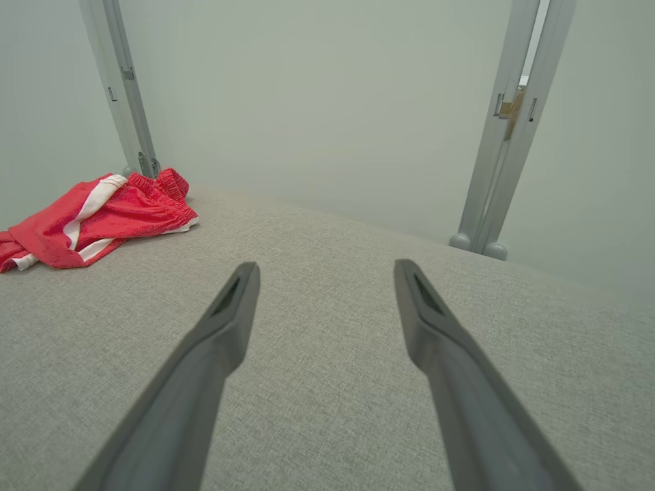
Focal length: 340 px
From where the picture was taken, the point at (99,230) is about 375 millimeters away.
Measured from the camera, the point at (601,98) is 490 millimeters away.
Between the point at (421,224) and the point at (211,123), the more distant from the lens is the point at (211,123).
